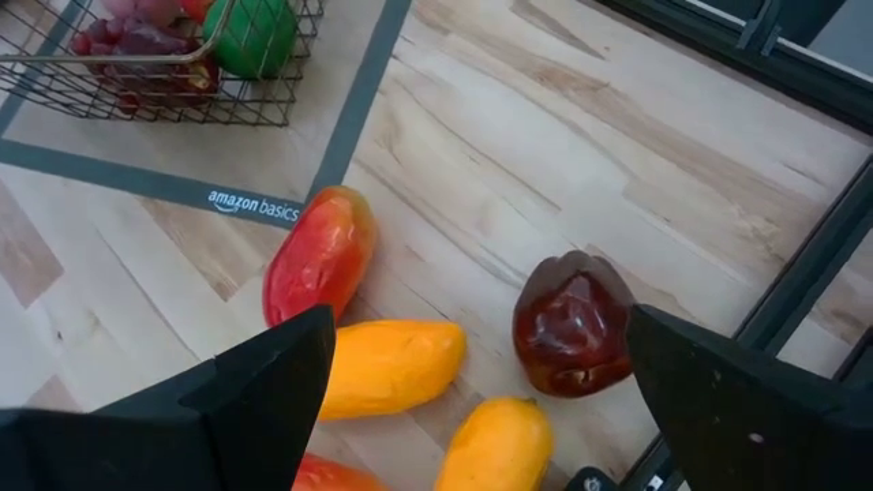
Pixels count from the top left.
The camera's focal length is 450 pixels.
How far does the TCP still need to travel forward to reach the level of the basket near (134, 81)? About 31.9 centimeters.
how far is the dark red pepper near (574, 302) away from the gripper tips About 14.7 centimeters.
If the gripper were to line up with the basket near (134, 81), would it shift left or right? Left.
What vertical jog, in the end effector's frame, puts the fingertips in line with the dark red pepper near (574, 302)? Down: 5.7 centimeters.
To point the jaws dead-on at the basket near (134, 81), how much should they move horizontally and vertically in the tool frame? Left: 28.2 centimeters / up: 5.7 centimeters.
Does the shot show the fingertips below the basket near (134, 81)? Yes.
